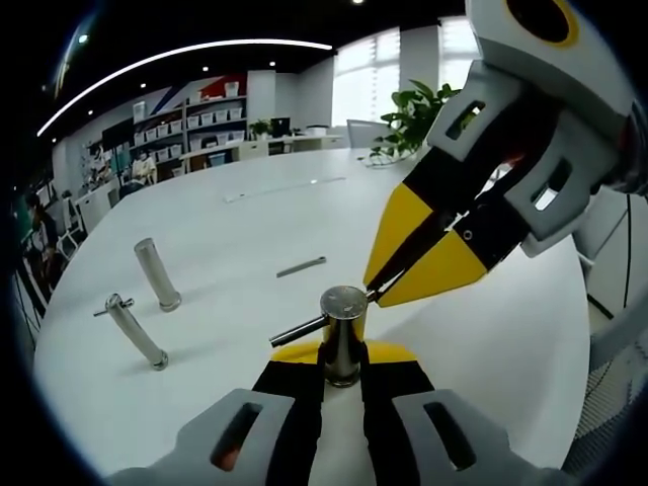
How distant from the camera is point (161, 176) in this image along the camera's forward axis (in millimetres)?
3322

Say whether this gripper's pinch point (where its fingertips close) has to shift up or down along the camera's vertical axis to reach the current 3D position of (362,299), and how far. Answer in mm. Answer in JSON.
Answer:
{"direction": "up", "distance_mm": 36}

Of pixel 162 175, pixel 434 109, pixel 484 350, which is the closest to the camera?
pixel 484 350

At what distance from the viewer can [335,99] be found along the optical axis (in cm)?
353.0

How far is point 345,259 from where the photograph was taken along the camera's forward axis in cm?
22.4

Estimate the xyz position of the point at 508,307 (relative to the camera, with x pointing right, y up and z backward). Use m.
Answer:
(0.168, -0.058, -0.155)

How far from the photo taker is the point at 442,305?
16.6 cm

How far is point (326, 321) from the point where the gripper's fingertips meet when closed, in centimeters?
4.2

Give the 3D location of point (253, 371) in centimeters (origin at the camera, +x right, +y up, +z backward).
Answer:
(-5.4, -7.9, -11.4)

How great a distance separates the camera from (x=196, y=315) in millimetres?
147

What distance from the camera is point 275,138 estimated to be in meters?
2.939

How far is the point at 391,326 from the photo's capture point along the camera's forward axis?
150 mm

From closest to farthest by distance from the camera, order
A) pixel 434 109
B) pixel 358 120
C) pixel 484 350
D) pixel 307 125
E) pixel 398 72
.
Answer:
pixel 484 350 < pixel 434 109 < pixel 358 120 < pixel 398 72 < pixel 307 125

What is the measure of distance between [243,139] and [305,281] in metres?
4.947

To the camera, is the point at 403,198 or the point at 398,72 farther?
the point at 398,72

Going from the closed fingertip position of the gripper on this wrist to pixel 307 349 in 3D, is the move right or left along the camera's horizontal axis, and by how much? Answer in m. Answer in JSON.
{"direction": "left", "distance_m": 0.017}

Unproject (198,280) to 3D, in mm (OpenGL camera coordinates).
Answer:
(-141, -34, -184)

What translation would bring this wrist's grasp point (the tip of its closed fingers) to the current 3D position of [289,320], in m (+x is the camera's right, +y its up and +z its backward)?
(-0.040, 0.004, -0.038)

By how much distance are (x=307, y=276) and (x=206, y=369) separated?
122 mm

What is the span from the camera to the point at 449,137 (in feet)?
0.245

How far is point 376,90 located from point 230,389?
376.9 centimetres

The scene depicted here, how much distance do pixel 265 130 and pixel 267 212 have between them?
3.064m

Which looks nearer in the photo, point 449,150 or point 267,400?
point 267,400

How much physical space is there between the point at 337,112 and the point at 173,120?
3627 millimetres

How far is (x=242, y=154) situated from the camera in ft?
7.683

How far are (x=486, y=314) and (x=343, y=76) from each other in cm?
447.1
